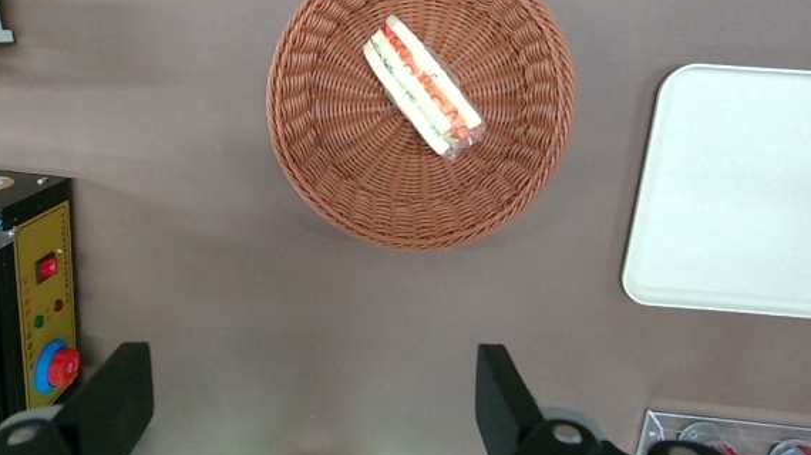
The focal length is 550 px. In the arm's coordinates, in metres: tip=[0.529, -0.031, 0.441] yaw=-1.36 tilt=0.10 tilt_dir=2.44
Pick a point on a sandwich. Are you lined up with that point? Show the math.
Sandwich: pixel (423, 88)
Where the gripper would land: (377, 133)
Error right in the image ≈ 0.043 m
Error up in the image ≈ 0.053 m
Image right, in the arm's axes = (cos(yaw), sin(yaw)) = (cos(-1.36), sin(-1.36)) = (0.209, -0.978)
Image up, in the arm's axes = (-sin(yaw), cos(yaw)) = (0.978, 0.209)
Move = error right × image right + error up × image up = 0.043 × (0.209, -0.978) + 0.053 × (0.978, 0.209) = (0.061, -0.031) m
Target = tip + move = (0.529, -0.031) + (0.061, -0.031) = (0.590, -0.062) m
Length of the move = √(0.061² + (-0.031)²) = 0.068 m
Lined up (within 0.02 m)? 0.068 ≥ 0.02, so no
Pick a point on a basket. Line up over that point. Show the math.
Basket: pixel (329, 169)
Where the gripper would land: (377, 133)
Error right in the image ≈ -0.051 m
Error up in the image ≈ -0.037 m
Image right, in the arm's axes = (cos(yaw), sin(yaw)) = (cos(-1.36), sin(-1.36)) = (0.209, -0.978)
Image up, in the arm's axes = (-sin(yaw), cos(yaw)) = (0.978, 0.209)
Move = error right × image right + error up × image up = -0.051 × (0.209, -0.978) + (-0.037) × (0.978, 0.209) = (-0.047, 0.042) m
Target = tip + move = (0.529, -0.031) + (-0.047, 0.042) = (0.482, 0.011) m
Length of the move = √((-0.047)² + 0.042²) = 0.063 m
Already lined up (within 0.02 m)? 0.063 ≥ 0.02, so no
